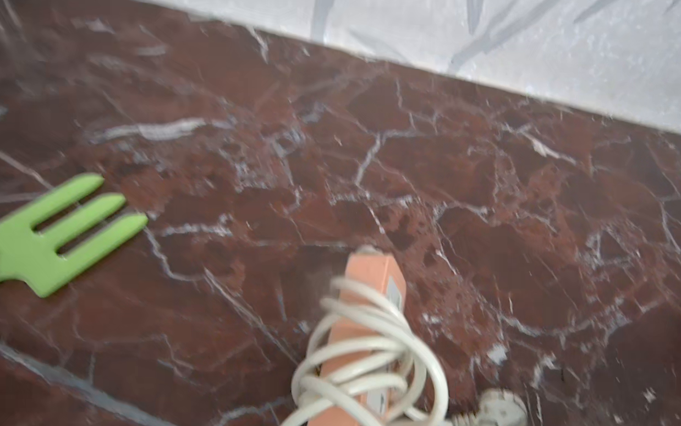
### How far is pixel (609, 364) from me, looking through this camera?
a: 16.7cm
b: 33.9cm
b: 33.9cm

### How much more remote from the camera is pixel (585, 66) than pixel (676, 381)?
a: 22.2cm
b: 8.3cm
c: 5.0cm
d: 13.5cm
a: 22.2cm

### how far away is pixel (325, 408) from the camera in this shot
a: 20.7cm
b: 37.9cm
a: 20.7cm

### Say the depth of pixel (471, 212).
a: 164.6cm
b: 40.3cm
c: 81.4cm
d: 19.9cm
b: 40.3cm

### Depth to pixel (532, 365), please.
a: 32.0cm
b: 14.8cm
a: 32.0cm

### Could you estimate how far pixel (444, 265) is from the camera?
a: 22.9cm
b: 35.7cm
b: 35.7cm

### Roughly how far is pixel (585, 66) from pixel (325, 408) in the actual scene?
a: 14.0cm
b: 29.2cm
c: 60.7cm
c: 60.7cm

